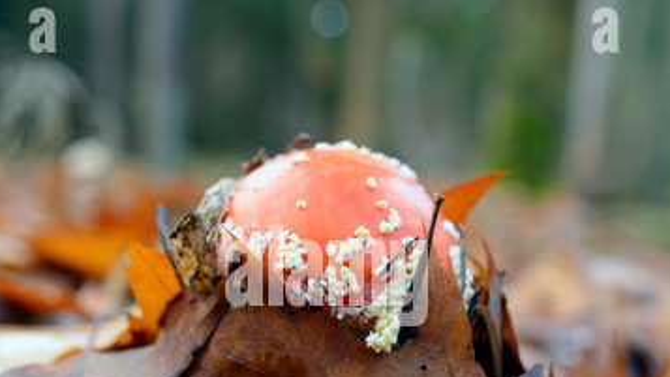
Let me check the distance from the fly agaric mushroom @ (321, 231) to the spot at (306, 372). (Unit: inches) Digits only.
1.2
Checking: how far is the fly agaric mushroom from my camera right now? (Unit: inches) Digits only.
8.1
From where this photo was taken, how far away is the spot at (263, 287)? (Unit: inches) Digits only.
7.8
